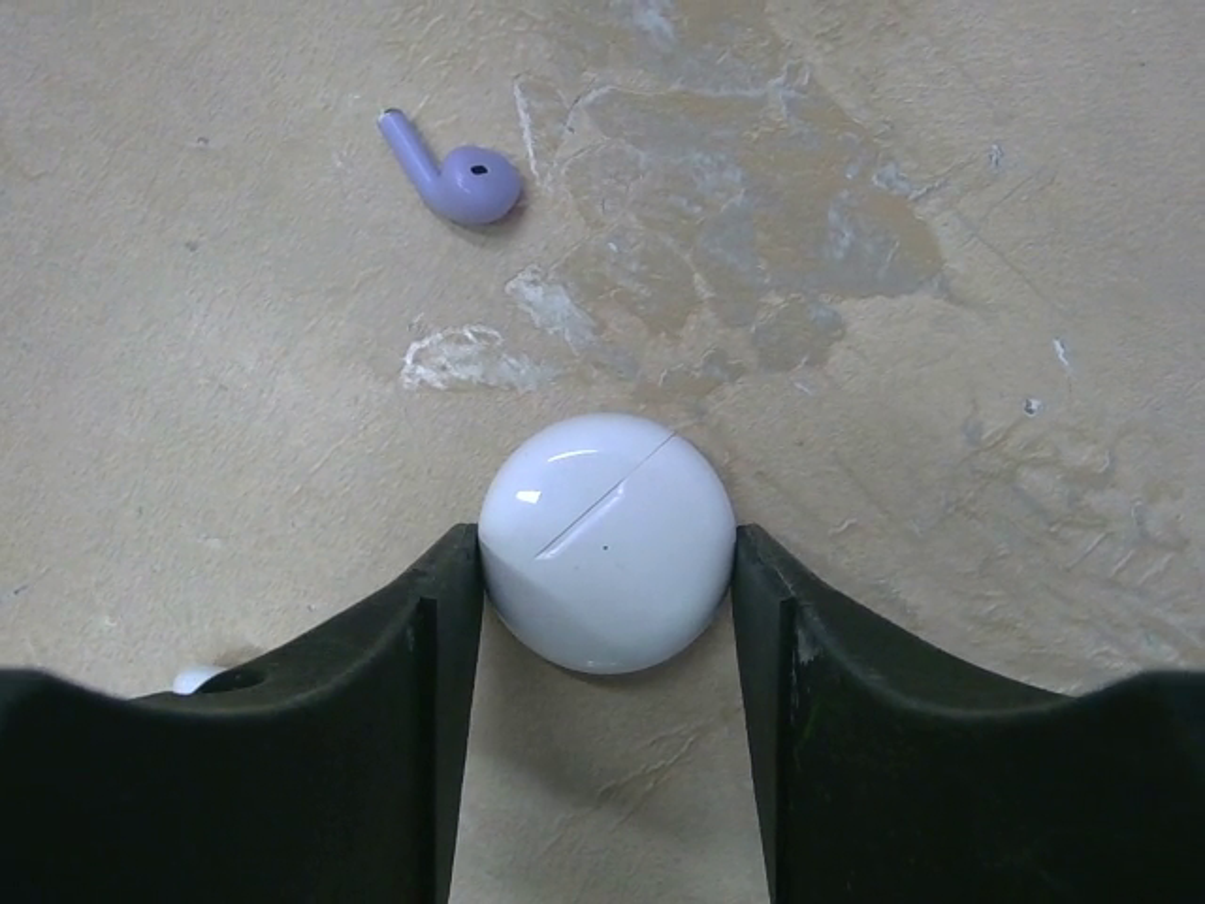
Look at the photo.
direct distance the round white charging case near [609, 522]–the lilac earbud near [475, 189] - 7.1 centimetres
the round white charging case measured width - 4.7 centimetres
